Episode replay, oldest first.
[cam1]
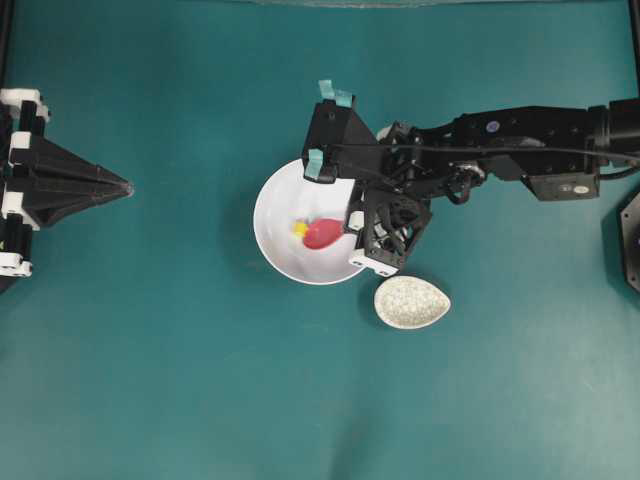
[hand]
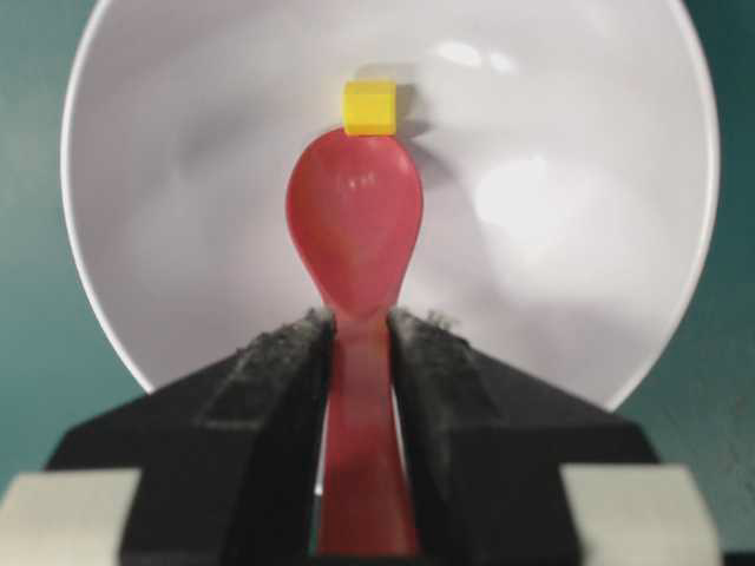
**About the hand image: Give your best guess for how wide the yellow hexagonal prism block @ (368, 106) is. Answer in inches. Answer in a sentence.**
From the image, the width of the yellow hexagonal prism block @ (368, 106) is estimated at 0.5 inches.

